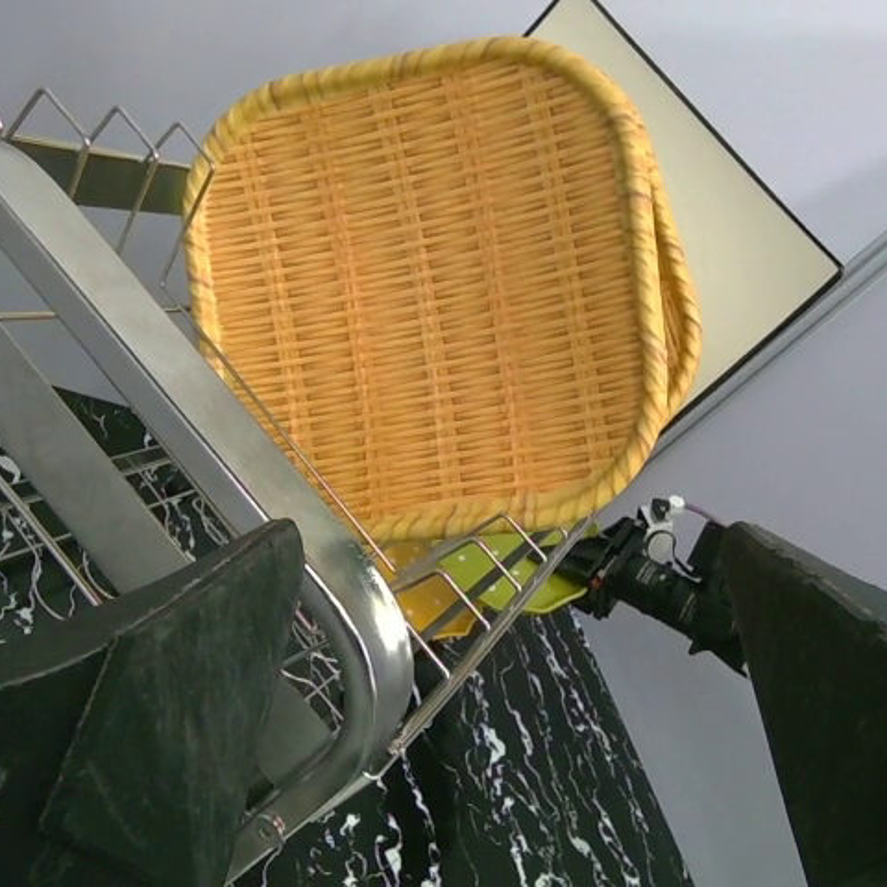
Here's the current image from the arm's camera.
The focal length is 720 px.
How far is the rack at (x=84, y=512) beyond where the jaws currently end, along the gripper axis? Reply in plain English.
Looking down the gripper's axis, the fingertips are behind the rack at (x=84, y=512) by 3.0 centimeters.
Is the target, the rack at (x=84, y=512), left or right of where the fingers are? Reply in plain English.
To center on the rack at (x=84, y=512), the arm must translate left.
